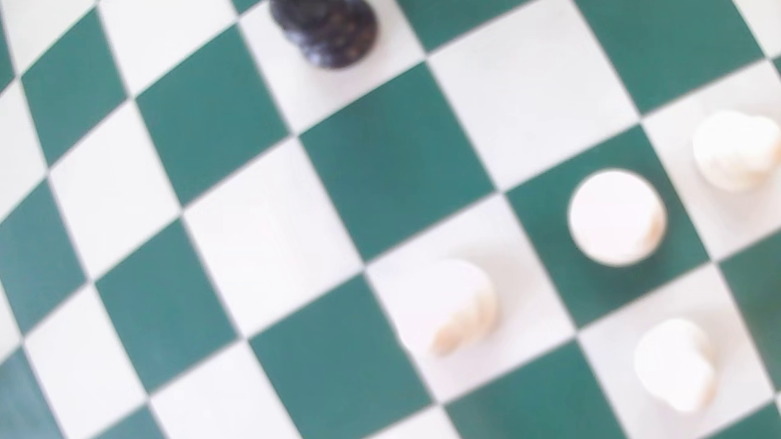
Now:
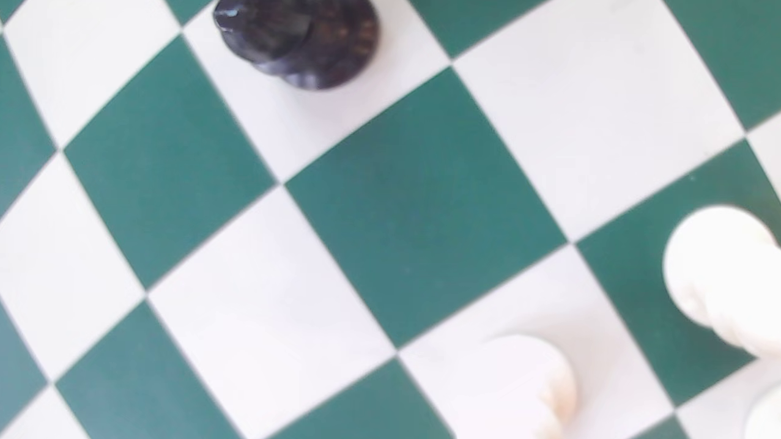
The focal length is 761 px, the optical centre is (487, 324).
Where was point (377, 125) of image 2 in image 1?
[369, 98]
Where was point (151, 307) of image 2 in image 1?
[184, 222]
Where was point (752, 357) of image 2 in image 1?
[641, 294]
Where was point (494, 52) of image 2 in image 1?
[459, 51]
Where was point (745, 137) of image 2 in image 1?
[639, 122]
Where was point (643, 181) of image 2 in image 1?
[558, 150]
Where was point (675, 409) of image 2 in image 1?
[576, 332]
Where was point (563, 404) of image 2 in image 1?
[485, 319]
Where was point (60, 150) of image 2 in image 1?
[132, 98]
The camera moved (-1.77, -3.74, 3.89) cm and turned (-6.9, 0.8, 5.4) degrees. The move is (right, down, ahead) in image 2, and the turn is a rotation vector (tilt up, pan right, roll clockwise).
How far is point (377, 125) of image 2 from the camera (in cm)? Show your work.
In image 1: (369, 98)
Lens distortion: too large to triangulate
Depth ≈ 12.7 cm
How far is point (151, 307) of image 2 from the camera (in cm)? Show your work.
In image 1: (184, 222)
Lens distortion: too large to triangulate
Depth ≈ 13.8 cm
